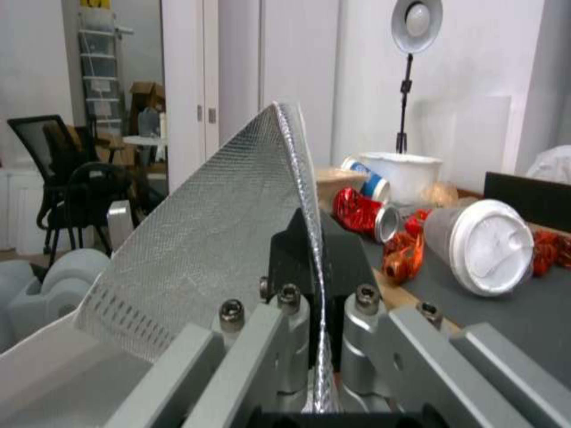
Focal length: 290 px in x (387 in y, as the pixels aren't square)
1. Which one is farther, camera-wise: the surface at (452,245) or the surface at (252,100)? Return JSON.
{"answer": "surface at (252,100)"}
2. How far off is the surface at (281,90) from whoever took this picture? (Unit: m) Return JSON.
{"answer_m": 1.36}
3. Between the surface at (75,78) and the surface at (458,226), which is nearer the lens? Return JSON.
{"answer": "surface at (458,226)"}
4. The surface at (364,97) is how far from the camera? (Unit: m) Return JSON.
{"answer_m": 1.36}
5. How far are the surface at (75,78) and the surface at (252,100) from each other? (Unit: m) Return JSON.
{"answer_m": 2.37}
